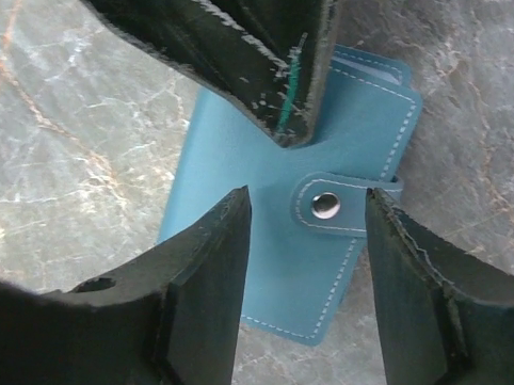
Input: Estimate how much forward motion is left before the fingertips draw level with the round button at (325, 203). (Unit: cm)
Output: 0.6
